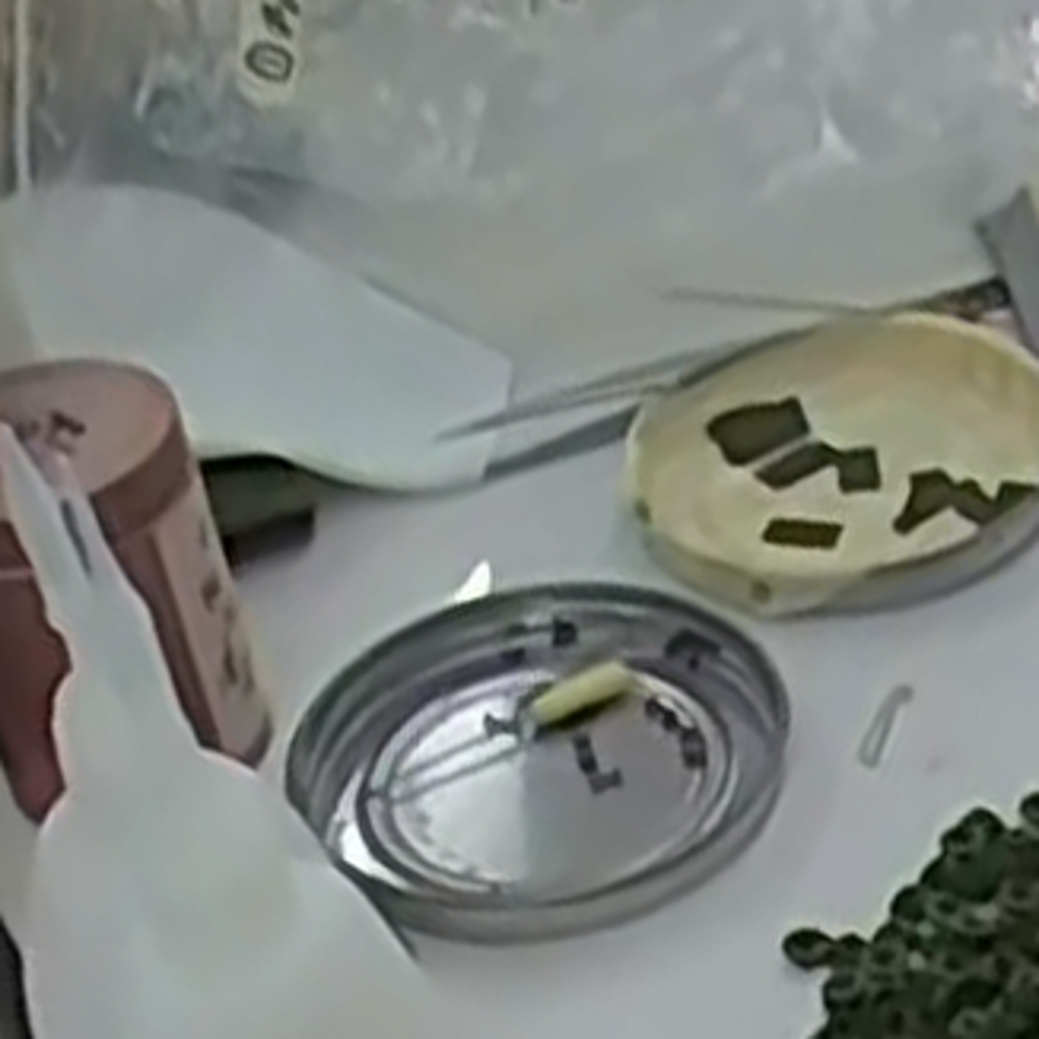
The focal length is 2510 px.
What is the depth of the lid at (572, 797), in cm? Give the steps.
Opposite edges: (283, 762), (785, 762)
Real size: about 8.2 cm
Apparent size = 785 - 283 = 502 px
Distance = focal length * real size / apparent size = 2510 * 8.2 / 502 = 41.0 cm
